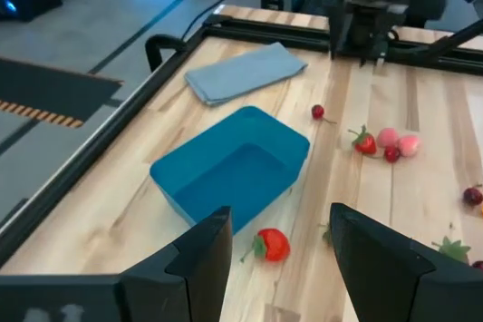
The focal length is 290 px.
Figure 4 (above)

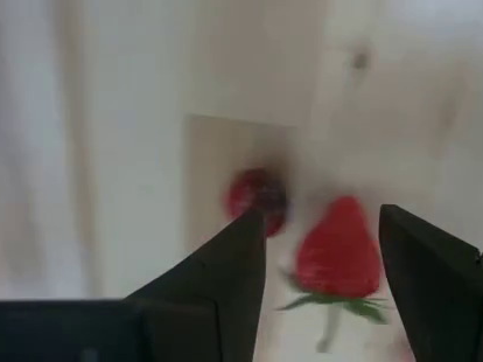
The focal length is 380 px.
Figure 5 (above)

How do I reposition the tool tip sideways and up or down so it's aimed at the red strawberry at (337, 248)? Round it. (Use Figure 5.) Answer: That's 0 inches right and 1 inch down.
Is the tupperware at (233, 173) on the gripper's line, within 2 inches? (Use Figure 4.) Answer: Nope
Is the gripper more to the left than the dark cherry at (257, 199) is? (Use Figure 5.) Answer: Nope
